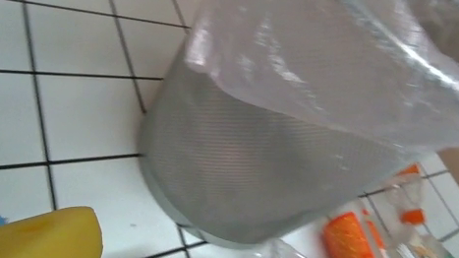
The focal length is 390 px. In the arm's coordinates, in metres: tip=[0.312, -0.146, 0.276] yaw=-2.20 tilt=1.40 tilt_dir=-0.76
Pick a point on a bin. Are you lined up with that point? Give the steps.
Bin: at (268, 142)
Going straight down, the gripper lands: below the picture
Error right in the picture ≈ 0.058 m
Error up in the picture ≈ 0.138 m
Picture right, in the arm's axes = (cos(yaw), sin(yaw)) = (cos(-2.20), sin(-2.20)) = (-0.589, -0.808)
Picture up, in the arm's axes = (-sin(yaw), cos(yaw)) = (0.808, -0.589)
Move = error right × picture right + error up × picture up = 0.058 × (-0.589, -0.808) + 0.138 × (0.808, -0.589) = (0.077, -0.128) m
New position = tip + move = (0.312, -0.146) + (0.077, -0.128) = (0.389, -0.274) m
Distance to move = √(0.077² + (-0.128)²) = 0.149 m
Lined up (within 0.02 m)? 0.149 ≥ 0.02, so no
